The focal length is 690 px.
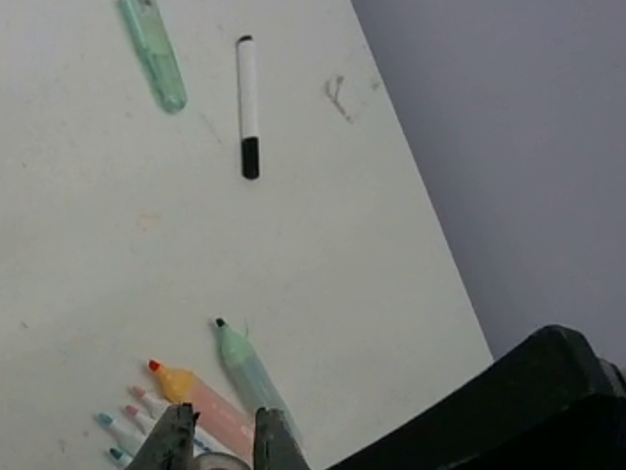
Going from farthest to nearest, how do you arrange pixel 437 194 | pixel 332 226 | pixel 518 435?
pixel 437 194 → pixel 332 226 → pixel 518 435

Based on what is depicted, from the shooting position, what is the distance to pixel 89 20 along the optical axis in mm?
457

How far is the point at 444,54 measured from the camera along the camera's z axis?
73.8cm

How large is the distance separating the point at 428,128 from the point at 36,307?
50.8 cm

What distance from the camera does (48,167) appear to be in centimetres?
39.7

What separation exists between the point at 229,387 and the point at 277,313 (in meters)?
0.08

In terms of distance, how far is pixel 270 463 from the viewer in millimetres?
106

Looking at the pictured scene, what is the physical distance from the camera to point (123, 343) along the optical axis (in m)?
0.39

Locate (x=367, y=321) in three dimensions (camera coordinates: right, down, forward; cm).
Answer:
(4.5, 7.2, 57.0)

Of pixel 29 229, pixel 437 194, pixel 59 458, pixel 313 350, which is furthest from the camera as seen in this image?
pixel 437 194

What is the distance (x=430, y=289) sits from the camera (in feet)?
2.16

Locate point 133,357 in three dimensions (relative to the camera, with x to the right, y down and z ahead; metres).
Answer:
(-0.105, 0.071, 0.394)

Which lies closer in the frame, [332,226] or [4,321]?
[4,321]

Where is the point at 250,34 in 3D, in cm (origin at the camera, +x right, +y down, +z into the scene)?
(-5.2, -16.3, 58.1)

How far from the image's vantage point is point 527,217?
28.23 inches

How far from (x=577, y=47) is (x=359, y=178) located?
0.778 ft

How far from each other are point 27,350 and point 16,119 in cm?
13.4

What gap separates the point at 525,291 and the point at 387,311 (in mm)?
210

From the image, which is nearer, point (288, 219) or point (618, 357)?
point (288, 219)

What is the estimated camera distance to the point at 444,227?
0.77 metres

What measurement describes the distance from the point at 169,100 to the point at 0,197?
0.15 metres

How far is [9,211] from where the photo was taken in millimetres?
369

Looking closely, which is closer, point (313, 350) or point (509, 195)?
point (313, 350)
